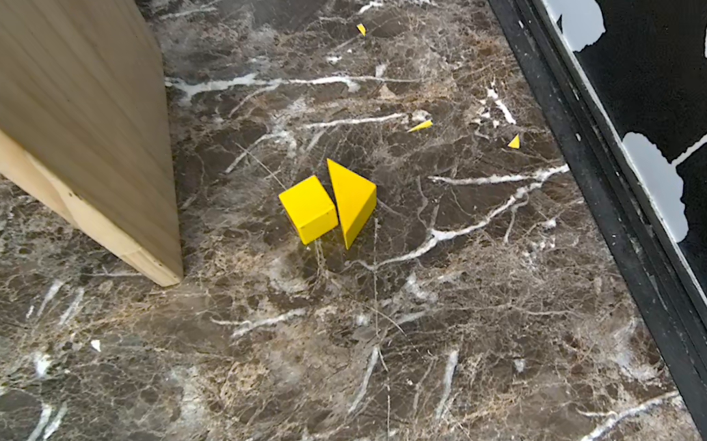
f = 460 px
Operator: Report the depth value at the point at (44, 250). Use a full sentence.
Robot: The distance from the camera to the point at (44, 250) is 0.358 meters.
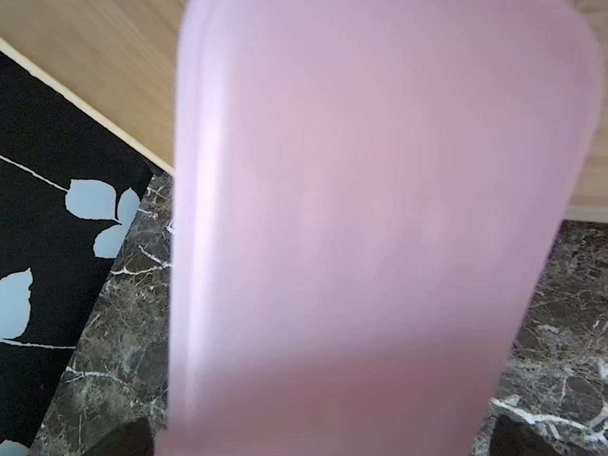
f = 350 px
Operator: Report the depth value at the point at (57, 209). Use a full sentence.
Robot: The distance from the camera to the point at (57, 209) is 0.616 meters.
